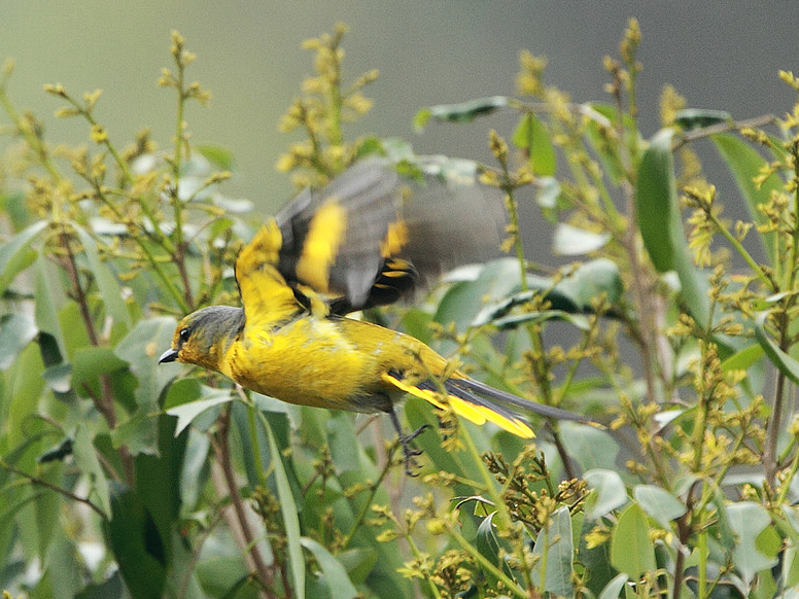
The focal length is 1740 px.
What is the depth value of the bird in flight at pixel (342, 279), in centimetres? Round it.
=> 64
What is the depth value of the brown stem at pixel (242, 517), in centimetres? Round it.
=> 71
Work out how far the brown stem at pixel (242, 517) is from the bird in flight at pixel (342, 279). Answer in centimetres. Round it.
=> 13
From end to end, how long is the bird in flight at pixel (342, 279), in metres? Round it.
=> 0.16
